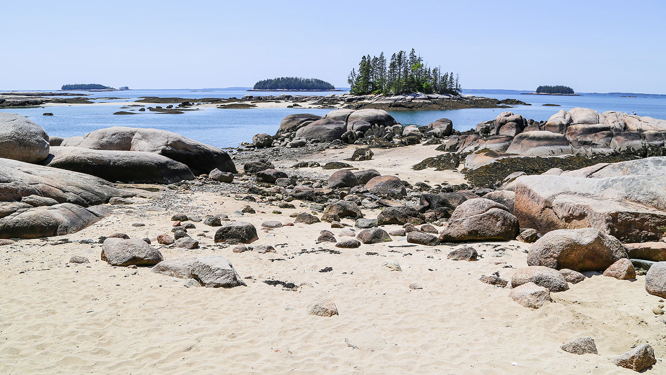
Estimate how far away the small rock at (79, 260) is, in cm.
768.4
